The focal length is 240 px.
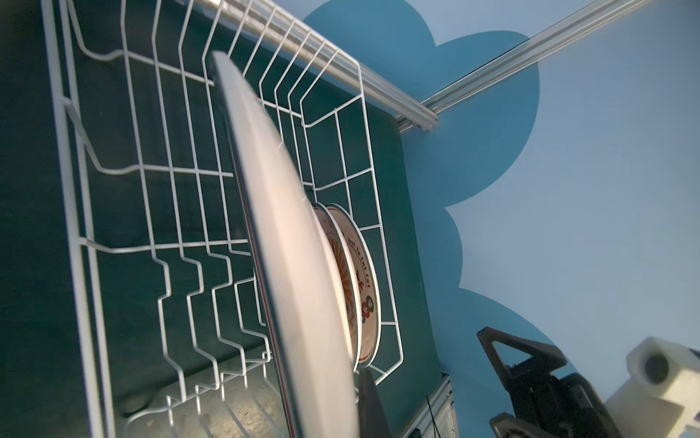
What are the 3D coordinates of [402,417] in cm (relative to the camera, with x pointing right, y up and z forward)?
(13.2, -37.4, 56.1)

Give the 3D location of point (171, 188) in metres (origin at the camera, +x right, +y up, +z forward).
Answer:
(-0.185, 0.053, 0.261)

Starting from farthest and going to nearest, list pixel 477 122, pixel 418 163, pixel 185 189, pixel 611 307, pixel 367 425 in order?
pixel 418 163
pixel 477 122
pixel 611 307
pixel 185 189
pixel 367 425

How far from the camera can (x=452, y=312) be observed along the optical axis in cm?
69.9

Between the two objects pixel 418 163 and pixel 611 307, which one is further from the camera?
pixel 418 163

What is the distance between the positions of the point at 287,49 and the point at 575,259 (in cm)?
67.0

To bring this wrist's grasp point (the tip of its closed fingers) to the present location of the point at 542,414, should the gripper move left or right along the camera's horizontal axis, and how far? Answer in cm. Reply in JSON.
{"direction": "right", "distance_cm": 19.9}

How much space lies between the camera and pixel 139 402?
0.762ft

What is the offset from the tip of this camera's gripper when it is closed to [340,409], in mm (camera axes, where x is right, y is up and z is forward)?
(0, 11, -32)

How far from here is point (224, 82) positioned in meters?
0.07

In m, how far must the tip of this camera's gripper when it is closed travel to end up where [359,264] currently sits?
0.15

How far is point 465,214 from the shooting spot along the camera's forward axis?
2.149 feet

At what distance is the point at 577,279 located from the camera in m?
0.53

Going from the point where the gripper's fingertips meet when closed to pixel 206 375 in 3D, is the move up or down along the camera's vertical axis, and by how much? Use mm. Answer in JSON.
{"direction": "down", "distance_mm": 89}

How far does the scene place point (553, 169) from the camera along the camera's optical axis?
1.763 feet

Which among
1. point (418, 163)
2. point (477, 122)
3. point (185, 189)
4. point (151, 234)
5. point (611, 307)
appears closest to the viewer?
point (151, 234)

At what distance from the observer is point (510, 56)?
0.53 m

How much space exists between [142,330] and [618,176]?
0.80m

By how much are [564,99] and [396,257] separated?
47.1cm

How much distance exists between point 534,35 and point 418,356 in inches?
27.70

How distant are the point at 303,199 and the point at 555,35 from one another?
70.7 centimetres

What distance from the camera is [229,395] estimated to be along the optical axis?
11.58 inches

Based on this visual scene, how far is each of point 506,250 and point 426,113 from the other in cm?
38.0

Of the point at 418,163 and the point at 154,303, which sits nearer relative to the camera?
the point at 154,303

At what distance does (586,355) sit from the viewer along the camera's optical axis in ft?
1.74

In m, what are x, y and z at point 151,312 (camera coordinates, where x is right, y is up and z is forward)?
(-0.194, -0.066, 0.245)

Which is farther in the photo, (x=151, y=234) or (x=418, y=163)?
(x=418, y=163)
